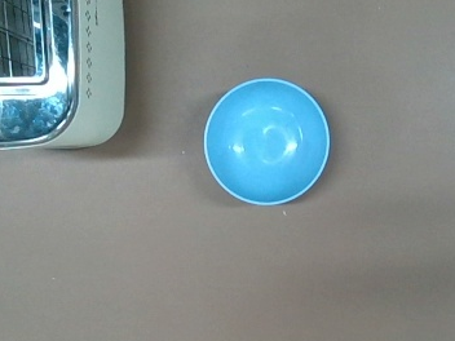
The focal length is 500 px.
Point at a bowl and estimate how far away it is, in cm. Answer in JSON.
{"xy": [268, 129], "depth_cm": 57.7}
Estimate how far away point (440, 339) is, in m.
0.626
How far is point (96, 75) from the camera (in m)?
0.465
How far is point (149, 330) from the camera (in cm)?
63.4
